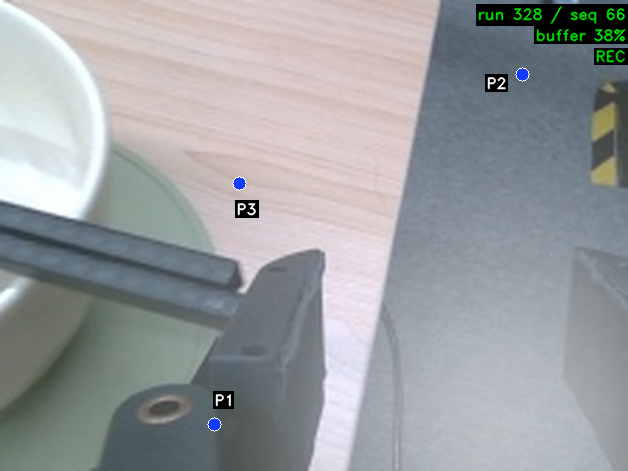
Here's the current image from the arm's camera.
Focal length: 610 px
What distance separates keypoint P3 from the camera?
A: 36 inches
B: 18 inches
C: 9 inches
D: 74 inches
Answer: C
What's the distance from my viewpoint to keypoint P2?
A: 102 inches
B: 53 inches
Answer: B
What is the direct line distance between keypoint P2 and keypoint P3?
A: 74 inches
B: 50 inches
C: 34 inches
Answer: B
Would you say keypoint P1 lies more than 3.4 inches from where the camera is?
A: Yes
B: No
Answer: B
